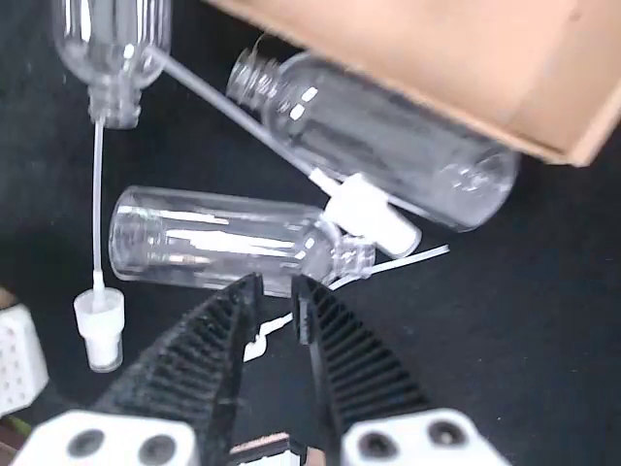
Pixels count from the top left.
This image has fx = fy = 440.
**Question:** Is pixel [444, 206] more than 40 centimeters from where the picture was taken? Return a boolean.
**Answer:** false

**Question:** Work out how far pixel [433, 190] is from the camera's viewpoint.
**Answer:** about 20.1 centimeters

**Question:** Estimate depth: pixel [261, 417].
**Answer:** about 26.6 centimeters

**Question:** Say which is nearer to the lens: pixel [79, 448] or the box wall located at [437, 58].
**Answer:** pixel [79, 448]

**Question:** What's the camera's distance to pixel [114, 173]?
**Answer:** about 20.9 centimeters

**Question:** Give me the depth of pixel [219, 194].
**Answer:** about 20.7 centimeters

